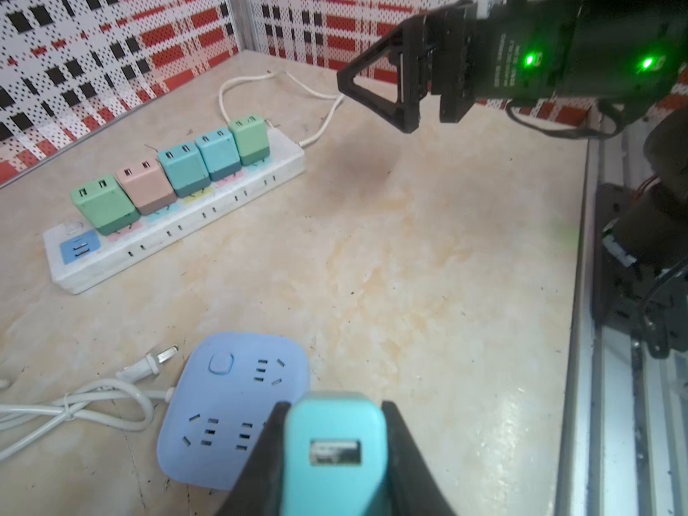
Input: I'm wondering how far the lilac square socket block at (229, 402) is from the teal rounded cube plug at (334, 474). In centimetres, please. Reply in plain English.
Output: The lilac square socket block at (229, 402) lies at a distance from the teal rounded cube plug at (334, 474) of about 17.4 cm.
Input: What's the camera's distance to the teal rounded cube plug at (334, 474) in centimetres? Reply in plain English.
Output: Seen from the camera, the teal rounded cube plug at (334, 474) lies at a depth of 6.7 cm.
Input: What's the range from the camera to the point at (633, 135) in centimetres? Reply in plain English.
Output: The photo places the point at (633, 135) at a depth of 44.9 cm.
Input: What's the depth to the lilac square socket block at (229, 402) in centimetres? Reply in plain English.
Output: From the lens, the lilac square socket block at (229, 402) is about 21.1 cm away.
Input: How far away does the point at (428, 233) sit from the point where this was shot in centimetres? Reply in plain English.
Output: The scene depth at the point at (428, 233) is 34.2 cm.
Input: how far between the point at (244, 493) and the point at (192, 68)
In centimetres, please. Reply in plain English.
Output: Measured point to point, the point at (244, 493) and the point at (192, 68) are 78.7 cm apart.
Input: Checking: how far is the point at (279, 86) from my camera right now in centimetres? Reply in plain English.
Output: The depth of the point at (279, 86) is 56.1 cm.
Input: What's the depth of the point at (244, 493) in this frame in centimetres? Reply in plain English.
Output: The z-distance from the camera to the point at (244, 493) is 6.0 cm.
